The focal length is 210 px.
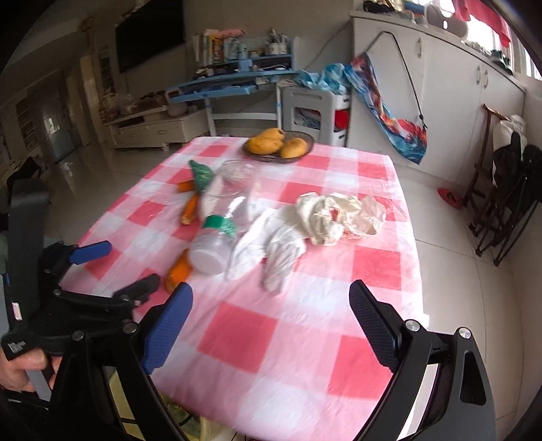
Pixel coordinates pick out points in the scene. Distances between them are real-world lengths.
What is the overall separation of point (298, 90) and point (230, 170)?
3.473 feet

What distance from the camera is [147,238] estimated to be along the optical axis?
0.836 ft

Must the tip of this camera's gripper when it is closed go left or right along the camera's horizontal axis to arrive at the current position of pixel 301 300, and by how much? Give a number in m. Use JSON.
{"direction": "right", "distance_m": 0.027}

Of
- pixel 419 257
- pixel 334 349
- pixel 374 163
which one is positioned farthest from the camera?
pixel 419 257

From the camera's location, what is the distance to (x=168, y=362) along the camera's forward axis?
0.140 metres

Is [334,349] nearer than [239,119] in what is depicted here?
Yes

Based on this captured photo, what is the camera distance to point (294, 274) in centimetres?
20.7

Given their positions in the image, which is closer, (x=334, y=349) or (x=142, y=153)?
(x=334, y=349)

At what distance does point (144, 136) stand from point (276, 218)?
196.8 cm

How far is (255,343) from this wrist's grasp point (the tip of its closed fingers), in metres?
0.068

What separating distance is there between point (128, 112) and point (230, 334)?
2.420 metres

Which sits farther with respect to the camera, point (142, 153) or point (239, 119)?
point (142, 153)

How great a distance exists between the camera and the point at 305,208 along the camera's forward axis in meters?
0.236

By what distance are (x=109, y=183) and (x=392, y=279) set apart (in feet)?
6.433

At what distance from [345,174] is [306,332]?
0.277m

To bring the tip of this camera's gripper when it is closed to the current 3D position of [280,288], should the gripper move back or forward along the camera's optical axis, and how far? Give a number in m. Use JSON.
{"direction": "forward", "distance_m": 0.067}

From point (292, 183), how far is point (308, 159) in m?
0.090

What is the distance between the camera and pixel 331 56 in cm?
96.5

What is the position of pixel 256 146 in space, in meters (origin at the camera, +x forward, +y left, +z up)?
(0.384, 0.028, 0.158)

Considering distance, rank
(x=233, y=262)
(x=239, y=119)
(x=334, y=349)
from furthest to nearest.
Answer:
1. (x=239, y=119)
2. (x=233, y=262)
3. (x=334, y=349)

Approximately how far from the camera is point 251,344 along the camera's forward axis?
15.5 cm

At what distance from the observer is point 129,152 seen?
181.4 centimetres

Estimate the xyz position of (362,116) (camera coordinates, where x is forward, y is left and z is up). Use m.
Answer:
(0.974, -0.519, 0.630)

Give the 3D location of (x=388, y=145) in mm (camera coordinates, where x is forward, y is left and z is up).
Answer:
(1016, -686, 481)

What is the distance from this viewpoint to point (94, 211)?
1.090 m

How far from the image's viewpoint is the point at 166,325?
7.4 centimetres

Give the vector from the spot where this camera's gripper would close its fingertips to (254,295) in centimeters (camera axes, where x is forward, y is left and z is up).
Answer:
(6.2, 1.7, -2.8)
